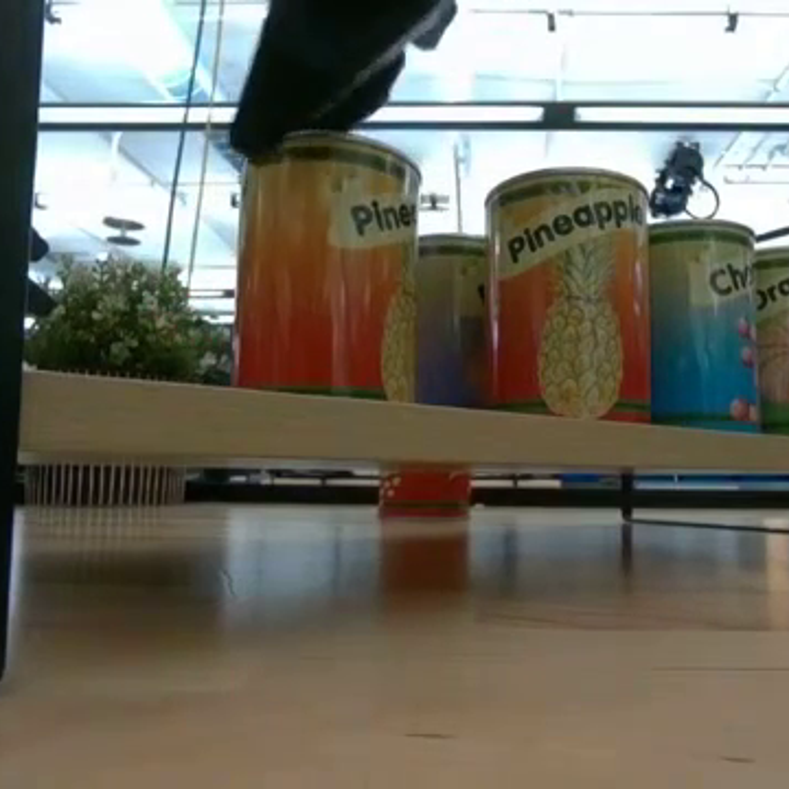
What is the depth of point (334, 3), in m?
0.21
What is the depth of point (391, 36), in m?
0.21
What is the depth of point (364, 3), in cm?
21.6
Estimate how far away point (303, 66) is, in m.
0.21
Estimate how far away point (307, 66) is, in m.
0.21
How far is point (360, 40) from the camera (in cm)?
21.4
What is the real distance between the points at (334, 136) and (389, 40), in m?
0.10
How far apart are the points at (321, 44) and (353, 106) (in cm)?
9.9
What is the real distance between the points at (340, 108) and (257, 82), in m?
0.10
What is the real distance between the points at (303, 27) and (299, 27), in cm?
0.1
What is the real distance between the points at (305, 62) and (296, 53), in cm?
0.3
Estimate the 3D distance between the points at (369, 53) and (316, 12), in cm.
1.9
